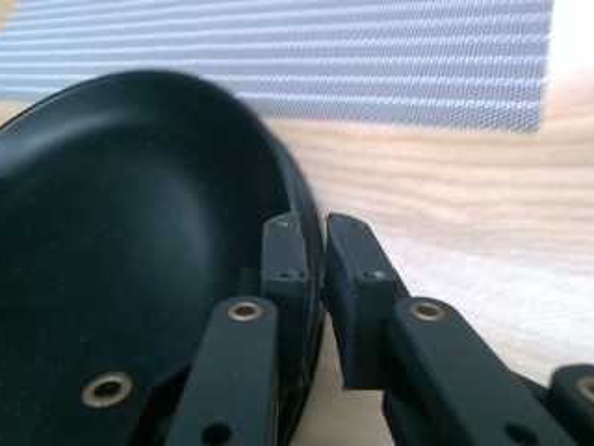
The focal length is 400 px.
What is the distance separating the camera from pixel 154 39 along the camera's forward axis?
10.89 inches

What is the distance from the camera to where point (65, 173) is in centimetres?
19.3

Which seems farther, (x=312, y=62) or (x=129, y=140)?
(x=312, y=62)

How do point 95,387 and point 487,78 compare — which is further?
point 487,78

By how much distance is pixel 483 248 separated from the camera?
151 mm

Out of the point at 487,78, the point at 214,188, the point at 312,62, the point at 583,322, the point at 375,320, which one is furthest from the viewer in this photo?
the point at 312,62

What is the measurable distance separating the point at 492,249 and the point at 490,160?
1.51 inches

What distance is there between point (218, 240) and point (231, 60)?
0.137m

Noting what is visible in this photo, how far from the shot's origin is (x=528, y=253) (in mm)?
146

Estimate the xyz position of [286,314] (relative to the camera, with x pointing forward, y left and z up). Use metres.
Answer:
(0.076, 0.002, -0.017)

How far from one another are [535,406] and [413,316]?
22 mm

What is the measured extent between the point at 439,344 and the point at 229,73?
0.700ft

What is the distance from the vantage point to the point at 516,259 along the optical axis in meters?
0.146

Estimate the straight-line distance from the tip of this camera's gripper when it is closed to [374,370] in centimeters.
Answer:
4.2

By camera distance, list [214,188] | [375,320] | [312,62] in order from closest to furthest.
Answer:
[375,320] < [214,188] < [312,62]

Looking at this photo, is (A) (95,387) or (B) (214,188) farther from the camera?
(B) (214,188)

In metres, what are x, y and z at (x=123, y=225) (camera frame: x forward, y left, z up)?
(0.176, 0.077, -0.001)

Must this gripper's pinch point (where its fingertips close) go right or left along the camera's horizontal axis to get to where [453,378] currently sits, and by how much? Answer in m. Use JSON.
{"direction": "right", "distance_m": 0.017}

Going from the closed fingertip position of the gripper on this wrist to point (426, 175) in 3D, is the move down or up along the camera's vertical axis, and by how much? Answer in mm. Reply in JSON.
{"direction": "up", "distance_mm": 26}

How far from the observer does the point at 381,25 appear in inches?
8.51

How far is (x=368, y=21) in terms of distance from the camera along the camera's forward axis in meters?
0.220

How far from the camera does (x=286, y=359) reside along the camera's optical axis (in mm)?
78

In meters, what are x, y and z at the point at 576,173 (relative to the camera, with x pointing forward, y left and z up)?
(0.153, -0.103, 0.018)

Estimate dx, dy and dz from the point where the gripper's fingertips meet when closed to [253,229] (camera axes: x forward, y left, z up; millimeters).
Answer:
(26, 19, 4)

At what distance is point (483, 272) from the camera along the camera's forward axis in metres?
0.148

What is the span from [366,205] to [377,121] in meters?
0.044
